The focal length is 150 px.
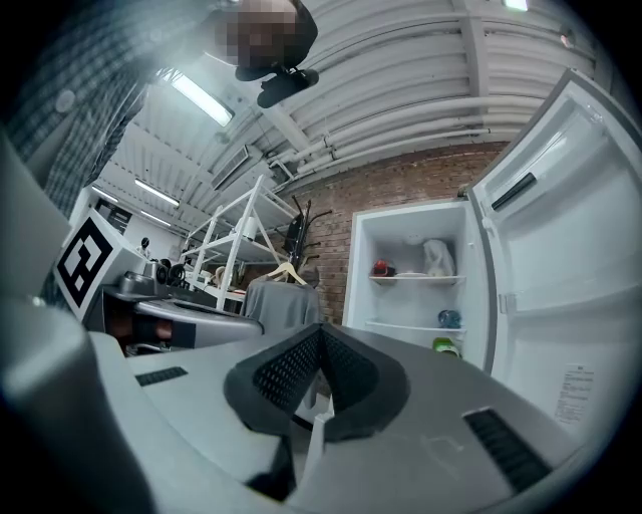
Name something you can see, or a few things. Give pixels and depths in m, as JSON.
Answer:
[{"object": "flat white plate", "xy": [408, 274], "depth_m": 0.568}, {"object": "white bag", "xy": [435, 257], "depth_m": 0.615}]

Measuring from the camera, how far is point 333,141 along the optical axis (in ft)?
4.118

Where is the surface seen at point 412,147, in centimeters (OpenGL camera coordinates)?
(87.4, 103.5, -116.4)

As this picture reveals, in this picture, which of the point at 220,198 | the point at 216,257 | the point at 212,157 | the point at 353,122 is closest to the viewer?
the point at 353,122

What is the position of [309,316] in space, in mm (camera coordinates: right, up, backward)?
(-65, -310, -713)

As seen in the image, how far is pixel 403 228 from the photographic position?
62.1 cm

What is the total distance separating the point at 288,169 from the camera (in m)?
1.832

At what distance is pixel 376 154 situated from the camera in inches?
53.10

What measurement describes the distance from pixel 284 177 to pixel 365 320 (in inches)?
80.61

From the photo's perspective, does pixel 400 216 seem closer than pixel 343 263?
Yes

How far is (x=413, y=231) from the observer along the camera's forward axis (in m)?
0.621

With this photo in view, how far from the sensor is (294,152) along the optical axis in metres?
1.596

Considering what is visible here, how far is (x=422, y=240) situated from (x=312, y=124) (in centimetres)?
173.0

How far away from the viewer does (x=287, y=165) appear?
1.783 metres

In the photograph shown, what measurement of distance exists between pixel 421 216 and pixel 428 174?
920 mm

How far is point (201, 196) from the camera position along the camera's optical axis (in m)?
2.982

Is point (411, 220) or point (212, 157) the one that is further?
point (212, 157)

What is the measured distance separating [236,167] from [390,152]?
1.949m
